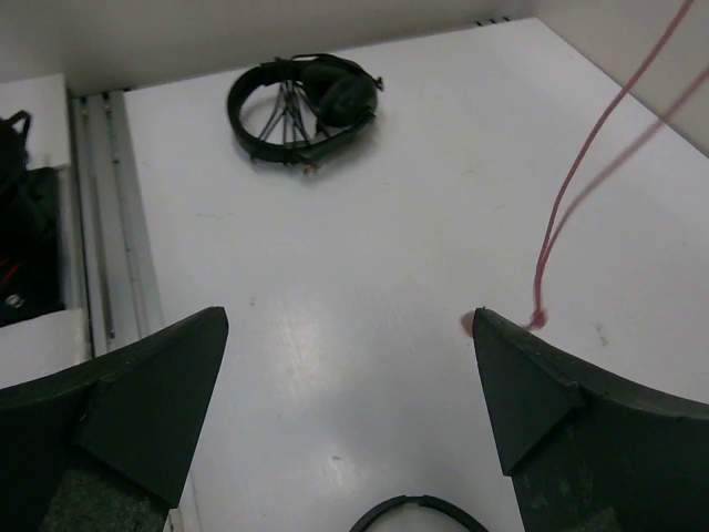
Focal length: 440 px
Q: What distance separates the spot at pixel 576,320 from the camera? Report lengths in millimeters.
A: 424
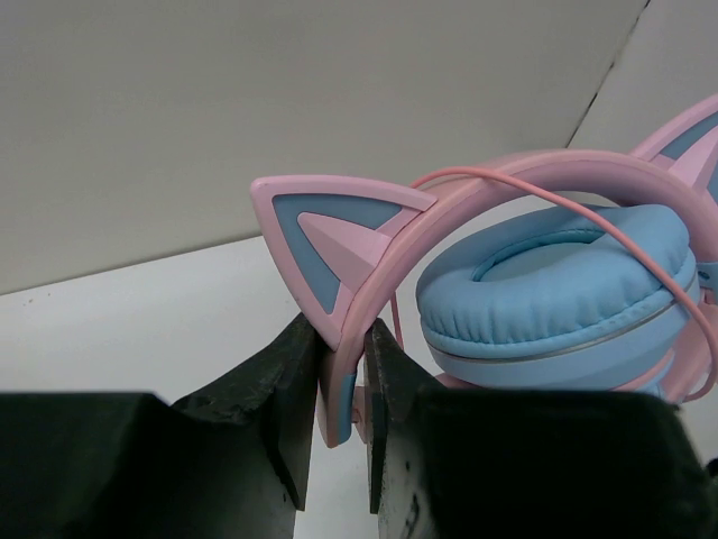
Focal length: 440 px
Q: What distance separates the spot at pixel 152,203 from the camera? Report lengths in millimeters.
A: 630
